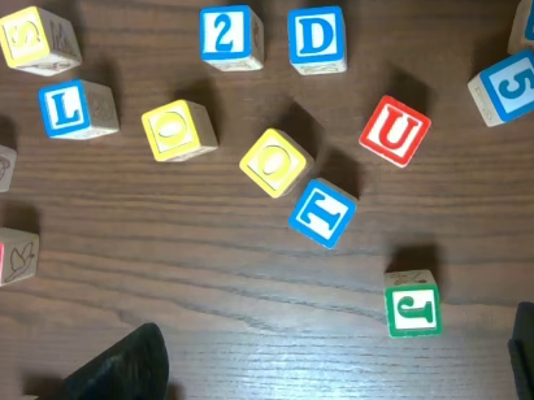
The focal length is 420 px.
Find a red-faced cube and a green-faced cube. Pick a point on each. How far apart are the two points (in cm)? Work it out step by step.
Red-faced cube: at (398, 126), depth ≈ 23.0 cm
Green-faced cube: at (412, 294), depth ≈ 23.6 cm
Offset across the image ≈ 9.3 cm
Depth offset = 23.6 - 23.0 = 0.6 cm
Total distance = √(offset across the image² + depth offset²) = √(9.3² + 0.6²) = 9.3 cm
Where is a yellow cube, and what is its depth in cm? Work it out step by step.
Position in the image: (276, 162)
Opposite edges: (254, 143), (295, 181)
Apparent span = √((295 - 254)² + (181 - 143)²) = 56 px
Actual span ≈ 3.2 cm
Distance from the camera = focal length × actual span / apparent span = 420 × 3.2 / 56 = 24.0 cm
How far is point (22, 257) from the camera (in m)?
0.283
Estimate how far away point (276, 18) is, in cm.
26.4
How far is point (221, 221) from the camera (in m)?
0.279
